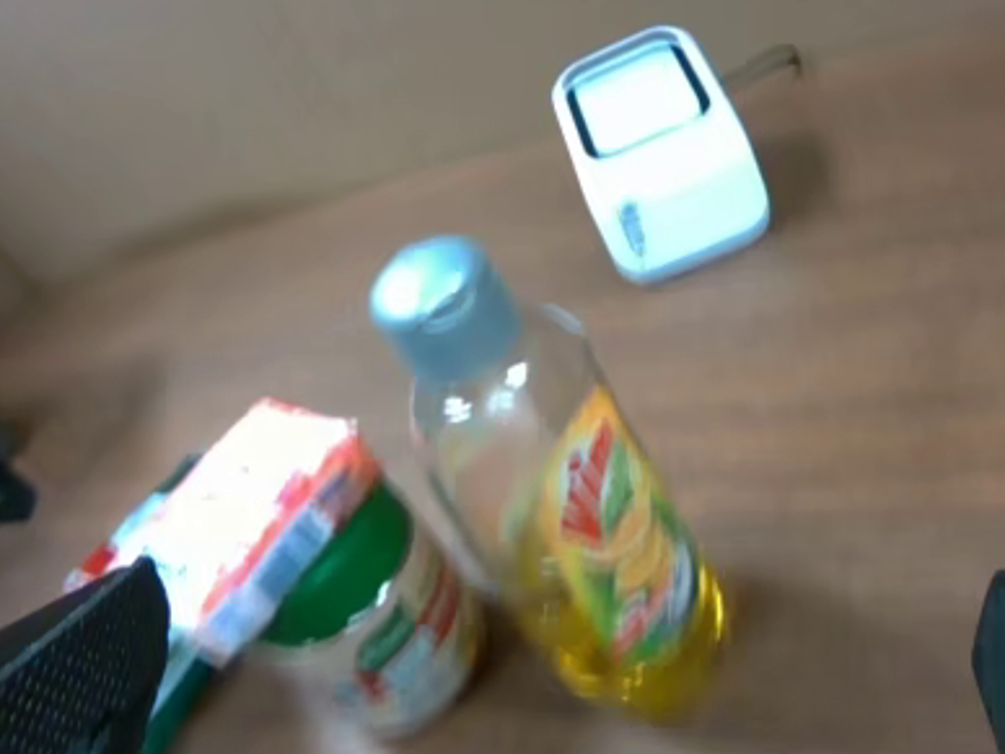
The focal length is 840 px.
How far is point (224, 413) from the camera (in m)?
0.544
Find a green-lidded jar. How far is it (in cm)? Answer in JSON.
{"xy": [376, 628], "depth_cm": 26.8}
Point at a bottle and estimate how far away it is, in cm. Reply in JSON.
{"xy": [542, 472], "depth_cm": 21.4}
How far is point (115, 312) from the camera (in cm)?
80.4
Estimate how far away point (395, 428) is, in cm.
44.9
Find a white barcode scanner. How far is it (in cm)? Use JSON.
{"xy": [664, 159], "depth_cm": 43.5}
